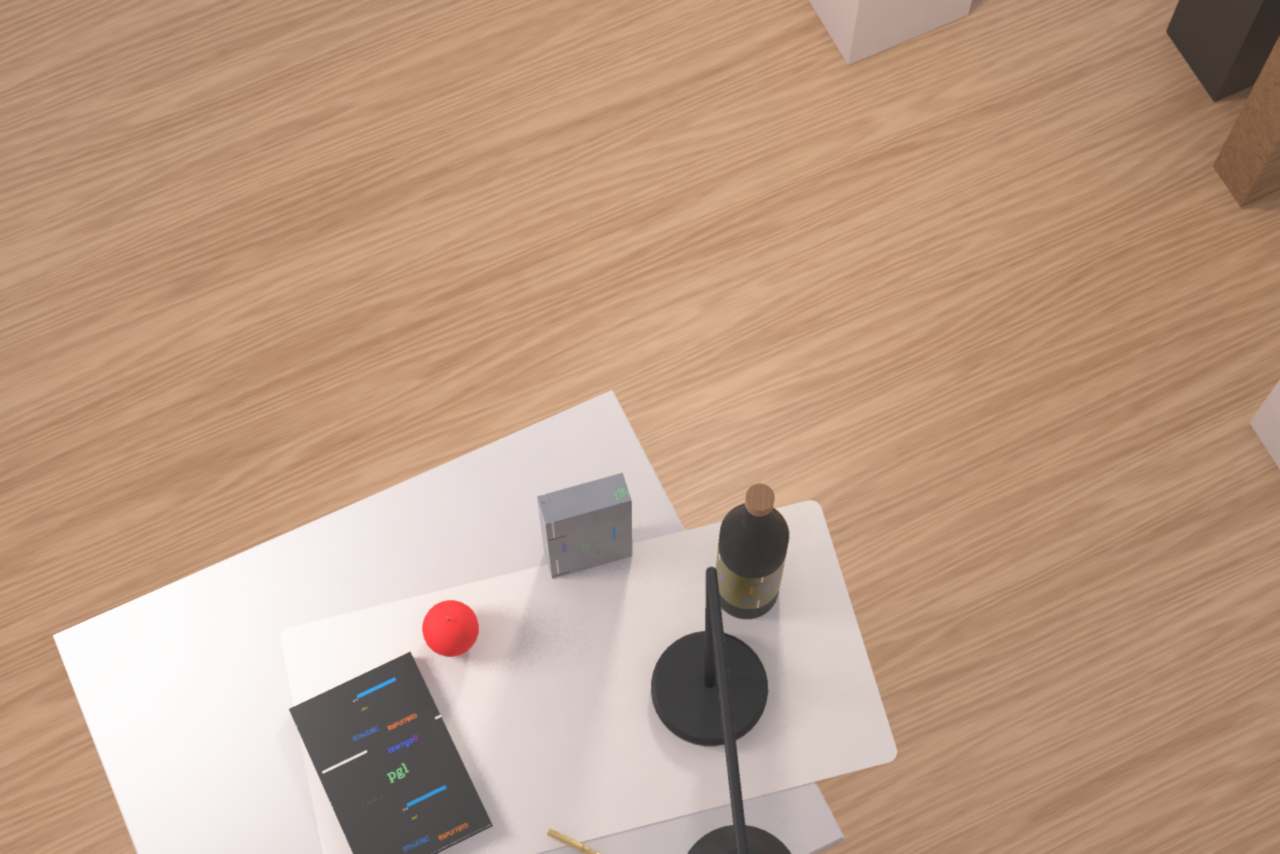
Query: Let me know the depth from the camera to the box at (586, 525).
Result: 226 cm
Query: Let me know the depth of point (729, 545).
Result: 220 cm
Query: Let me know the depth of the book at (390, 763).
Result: 230 cm
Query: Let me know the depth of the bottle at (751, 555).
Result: 219 cm
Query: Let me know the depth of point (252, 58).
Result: 359 cm
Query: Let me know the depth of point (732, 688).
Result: 233 cm
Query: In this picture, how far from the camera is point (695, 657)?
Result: 234 cm
